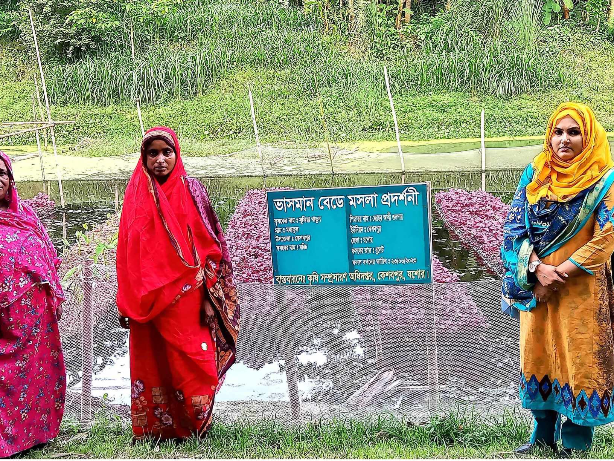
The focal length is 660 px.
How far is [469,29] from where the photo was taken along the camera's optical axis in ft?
53.6

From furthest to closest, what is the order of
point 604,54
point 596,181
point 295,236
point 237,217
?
point 604,54
point 237,217
point 295,236
point 596,181

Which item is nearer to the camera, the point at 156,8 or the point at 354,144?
the point at 354,144

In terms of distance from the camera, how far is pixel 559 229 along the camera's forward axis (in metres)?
2.50

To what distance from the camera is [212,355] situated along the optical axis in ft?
9.26

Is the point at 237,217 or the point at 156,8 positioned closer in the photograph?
the point at 237,217

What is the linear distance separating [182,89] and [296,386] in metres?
13.7

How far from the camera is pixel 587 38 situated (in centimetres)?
1735

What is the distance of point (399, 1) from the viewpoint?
17.7 meters

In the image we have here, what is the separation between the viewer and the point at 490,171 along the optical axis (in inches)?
437

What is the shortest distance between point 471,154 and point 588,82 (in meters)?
5.74

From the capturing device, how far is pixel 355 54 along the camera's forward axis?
16720 mm

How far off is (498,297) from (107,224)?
16.7 ft

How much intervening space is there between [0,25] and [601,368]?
1983 cm

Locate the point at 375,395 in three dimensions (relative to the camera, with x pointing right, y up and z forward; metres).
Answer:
(0.33, -0.80, 3.17)

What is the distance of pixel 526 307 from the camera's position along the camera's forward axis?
8.44ft

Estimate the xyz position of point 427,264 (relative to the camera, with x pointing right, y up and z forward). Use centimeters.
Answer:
(55, -16, 304)

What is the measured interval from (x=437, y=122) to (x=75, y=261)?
389 inches

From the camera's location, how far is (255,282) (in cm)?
371

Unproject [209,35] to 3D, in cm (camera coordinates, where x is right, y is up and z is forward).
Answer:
(-266, 529, 1772)

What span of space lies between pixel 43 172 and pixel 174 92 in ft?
18.8

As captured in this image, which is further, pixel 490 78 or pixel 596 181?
pixel 490 78

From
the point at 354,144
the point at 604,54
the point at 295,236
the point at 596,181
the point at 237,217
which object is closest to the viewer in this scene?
the point at 596,181
